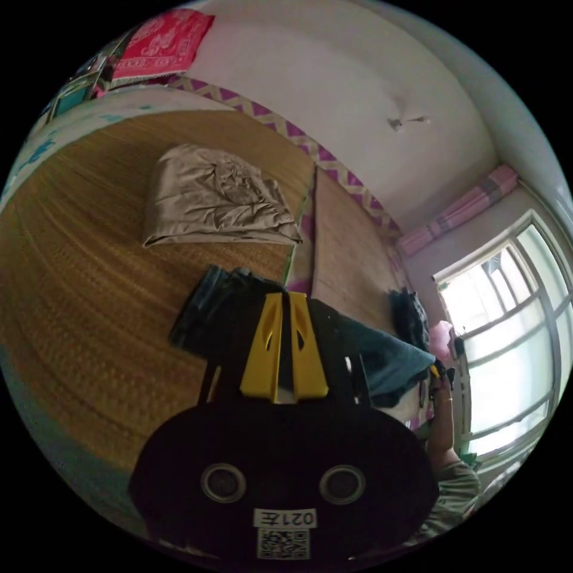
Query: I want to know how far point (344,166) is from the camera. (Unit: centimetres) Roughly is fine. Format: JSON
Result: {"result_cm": 143}
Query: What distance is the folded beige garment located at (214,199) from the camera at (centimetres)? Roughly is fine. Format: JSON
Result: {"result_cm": 35}
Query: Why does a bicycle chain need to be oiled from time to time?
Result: Oil reduces friction and helps prevent rust and wear.
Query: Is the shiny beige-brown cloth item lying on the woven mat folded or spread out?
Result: Folded
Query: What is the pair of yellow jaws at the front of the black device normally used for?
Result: They are used to grip and hold objects.
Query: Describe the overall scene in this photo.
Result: A wide fisheye view shows a room with a woven mat, a folded shiny cloth item and some dark blue clothing. A black gripper with yellow jaws is in the foreground, and part of a person is visible on the right. There is a bright window on the right and a pale wall with a purple patterned strip.
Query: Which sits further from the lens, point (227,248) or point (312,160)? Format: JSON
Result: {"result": "point (312,160)"}
